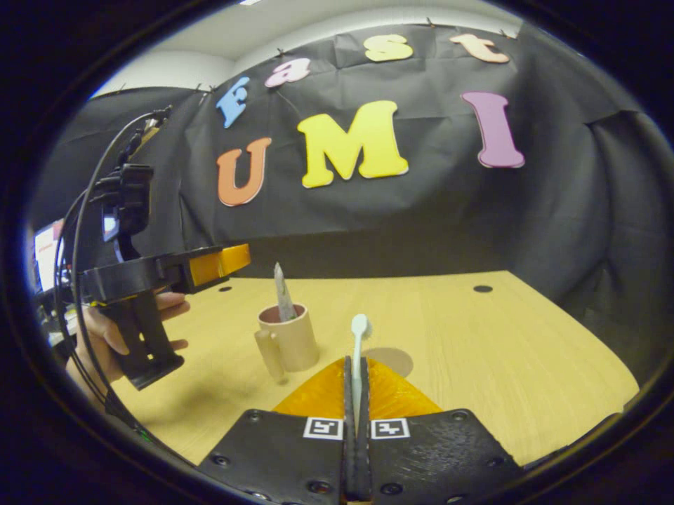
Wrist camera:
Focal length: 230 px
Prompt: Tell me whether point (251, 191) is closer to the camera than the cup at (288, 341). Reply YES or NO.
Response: NO

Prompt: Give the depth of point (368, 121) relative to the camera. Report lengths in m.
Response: 0.632 m from the camera.

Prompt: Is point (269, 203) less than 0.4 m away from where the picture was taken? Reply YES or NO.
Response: NO

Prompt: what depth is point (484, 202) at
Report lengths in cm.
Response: 53.6 cm, roughly.

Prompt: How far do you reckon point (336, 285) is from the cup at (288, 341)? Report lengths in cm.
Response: roughly 43.6 cm

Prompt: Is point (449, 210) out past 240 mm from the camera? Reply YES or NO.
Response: YES

